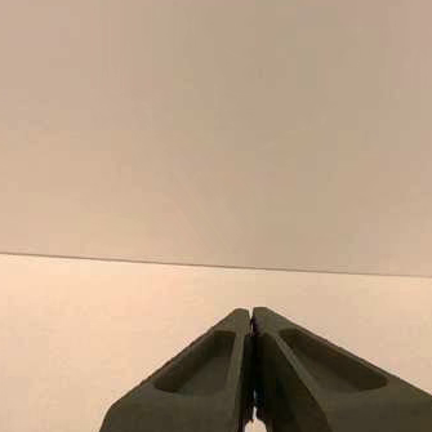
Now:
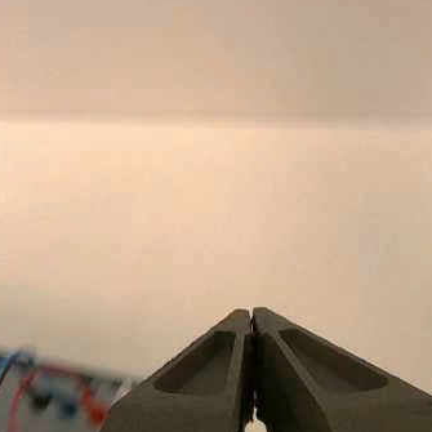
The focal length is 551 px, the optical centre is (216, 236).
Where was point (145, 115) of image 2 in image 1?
[68, 254]
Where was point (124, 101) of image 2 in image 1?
[49, 239]
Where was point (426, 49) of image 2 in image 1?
[323, 209]
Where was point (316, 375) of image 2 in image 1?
on the gripper
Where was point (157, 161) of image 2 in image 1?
[77, 298]
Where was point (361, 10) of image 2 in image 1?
[268, 173]
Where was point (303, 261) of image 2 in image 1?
hidden
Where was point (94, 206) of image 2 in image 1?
[9, 340]
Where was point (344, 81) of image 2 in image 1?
[254, 232]
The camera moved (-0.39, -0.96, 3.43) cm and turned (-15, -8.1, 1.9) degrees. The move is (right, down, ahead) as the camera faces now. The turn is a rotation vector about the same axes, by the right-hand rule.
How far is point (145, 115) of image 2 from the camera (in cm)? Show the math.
Same point in image 1: (68, 254)
Lens distortion: small
With the camera's turn undone = (68, 254) rotated by (15, 8.1, -1.9) degrees = (145, 112)
Parallax in y = 112 - 115 = -3 px, too small to triangulate
Estimated depth ~ 71.3 cm
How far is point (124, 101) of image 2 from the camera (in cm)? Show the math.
Same point in image 1: (49, 239)
Lens distortion: small
With the camera's turn undone = (49, 239) rotated by (15, 8.1, -1.9) degrees = (125, 98)
Parallax in y = 98 - 101 = -3 px, too small to triangulate
Estimated depth ~ 70.0 cm
